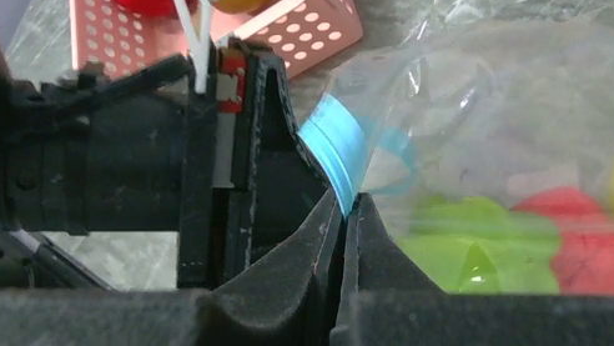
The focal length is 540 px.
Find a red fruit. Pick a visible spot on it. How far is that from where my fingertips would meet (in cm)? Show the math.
Where the fingertips would meet: at (348, 202), depth ≈ 14.9 cm
Red fruit: at (592, 264), depth ≈ 25.0 cm
Forward = object depth − fingertip depth = 25.0 − 14.9 = 10.1 cm
Right of the fingertips ≈ 10.9 cm
Down from the fingertips ≈ 4.2 cm
Straight-line distance = √(forward² + right² + down²) = √(10.1² + 10.9² + 4.2²) = 15.4 cm
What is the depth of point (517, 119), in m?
0.32
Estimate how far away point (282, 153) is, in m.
0.22
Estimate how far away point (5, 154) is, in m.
0.18
